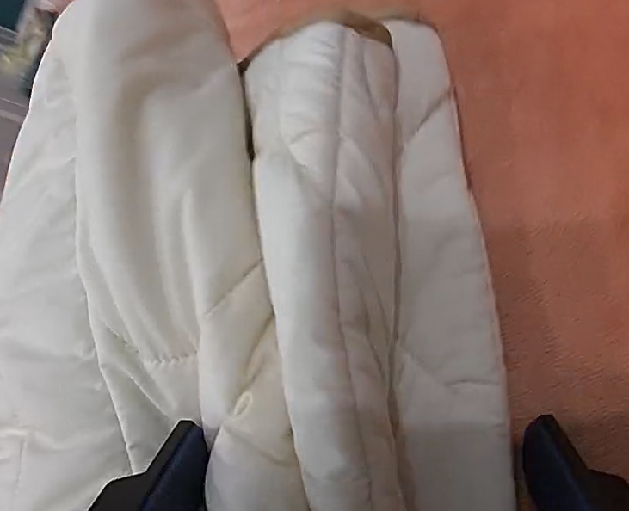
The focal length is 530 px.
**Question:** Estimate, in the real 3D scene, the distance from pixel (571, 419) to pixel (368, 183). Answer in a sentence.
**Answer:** Pixel (571, 419) and pixel (368, 183) sit about 2.8 inches from each other.

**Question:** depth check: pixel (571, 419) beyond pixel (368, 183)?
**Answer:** no

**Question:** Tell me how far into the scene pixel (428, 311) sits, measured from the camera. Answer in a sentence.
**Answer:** As far as I can tell, pixel (428, 311) is 4.8 inches from the camera.

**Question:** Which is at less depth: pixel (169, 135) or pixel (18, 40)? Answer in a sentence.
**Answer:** For pixel (169, 135) versus pixel (18, 40), closer to the camera is pixel (169, 135).

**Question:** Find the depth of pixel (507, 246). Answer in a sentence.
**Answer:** The distance between the lens and pixel (507, 246) is 4.9 inches.

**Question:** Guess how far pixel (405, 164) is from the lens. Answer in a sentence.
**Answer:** Along the camera's viewing axis, pixel (405, 164) is 5.5 inches out.

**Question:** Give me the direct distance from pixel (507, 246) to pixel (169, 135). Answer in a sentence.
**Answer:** Pixel (507, 246) and pixel (169, 135) sit about 3.5 inches from each other.

